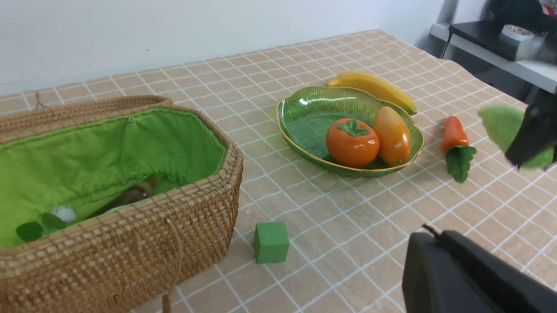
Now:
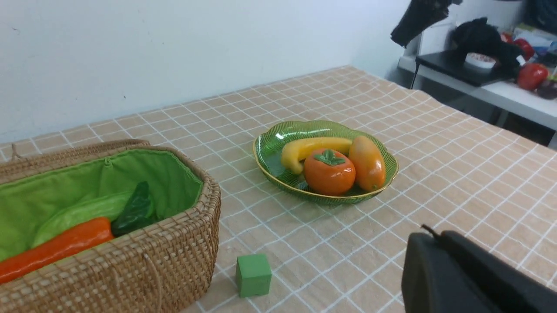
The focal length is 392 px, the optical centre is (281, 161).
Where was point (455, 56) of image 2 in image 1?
[491, 27]
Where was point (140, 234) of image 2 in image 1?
[163, 198]
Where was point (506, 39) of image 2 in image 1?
[548, 12]
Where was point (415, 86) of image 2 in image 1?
[446, 56]
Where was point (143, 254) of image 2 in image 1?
[166, 219]
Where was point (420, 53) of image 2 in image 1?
[454, 21]
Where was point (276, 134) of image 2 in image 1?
[300, 100]
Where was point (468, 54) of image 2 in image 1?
[505, 26]
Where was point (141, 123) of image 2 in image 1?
[163, 78]
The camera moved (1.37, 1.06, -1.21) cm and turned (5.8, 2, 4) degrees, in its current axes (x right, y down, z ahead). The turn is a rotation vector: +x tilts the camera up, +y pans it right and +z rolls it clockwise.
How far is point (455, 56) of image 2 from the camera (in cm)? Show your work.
Same point in image 1: (491, 27)
Lens distortion: small
Corrected for the turn = (491, 27) rotated by (-5.8, -2, -4) degrees = (460, 59)
Shift in x = 460 - 455 = 5 px, too small to triangulate
Depth: about 151.5 cm
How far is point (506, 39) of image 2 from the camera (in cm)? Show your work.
Same point in image 1: (548, 12)
Lens distortion: small
Corrected for the turn = (548, 12) rotated by (-5.8, -2, -4) degrees = (511, 42)
Shift in x = 511 - 506 = 5 px, too small to triangulate
Depth: about 147.7 cm
